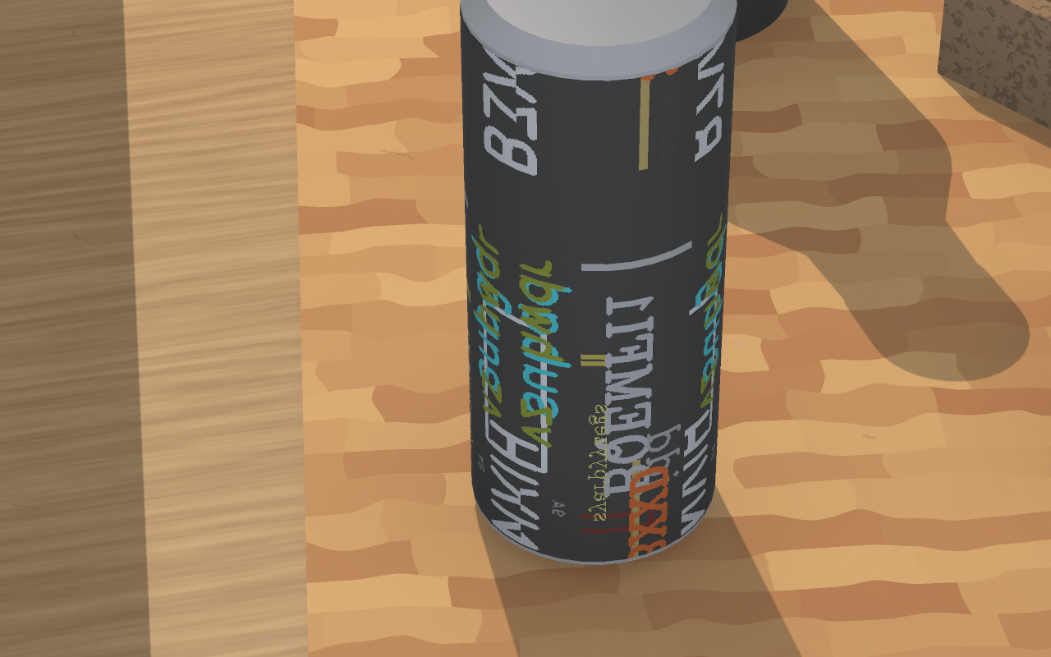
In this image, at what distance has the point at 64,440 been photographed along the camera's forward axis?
2.210 ft

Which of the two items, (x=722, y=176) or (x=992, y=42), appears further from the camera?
(x=992, y=42)

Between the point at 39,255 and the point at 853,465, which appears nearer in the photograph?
the point at 853,465

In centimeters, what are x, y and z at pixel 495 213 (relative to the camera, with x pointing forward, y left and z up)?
(58.7, 0.6, 2.2)

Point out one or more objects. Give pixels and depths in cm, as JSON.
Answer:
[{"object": "can", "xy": [595, 267], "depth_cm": 58.4}]

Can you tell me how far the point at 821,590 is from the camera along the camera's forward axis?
0.635m

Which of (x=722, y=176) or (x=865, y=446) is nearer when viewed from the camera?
(x=722, y=176)

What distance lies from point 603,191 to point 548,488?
0.261 feet

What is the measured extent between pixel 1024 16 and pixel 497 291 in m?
0.210

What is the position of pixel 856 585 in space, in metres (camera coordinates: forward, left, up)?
(0.636, -0.070, -0.055)

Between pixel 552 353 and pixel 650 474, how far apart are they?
39mm

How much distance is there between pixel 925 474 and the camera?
66.2 cm

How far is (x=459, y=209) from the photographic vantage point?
0.737m

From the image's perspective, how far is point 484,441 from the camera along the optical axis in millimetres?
631

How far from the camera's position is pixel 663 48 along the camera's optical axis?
1.828 ft

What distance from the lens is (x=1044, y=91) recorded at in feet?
2.480

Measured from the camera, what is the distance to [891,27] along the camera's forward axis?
796mm

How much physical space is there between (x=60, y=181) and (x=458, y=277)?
10.7 cm
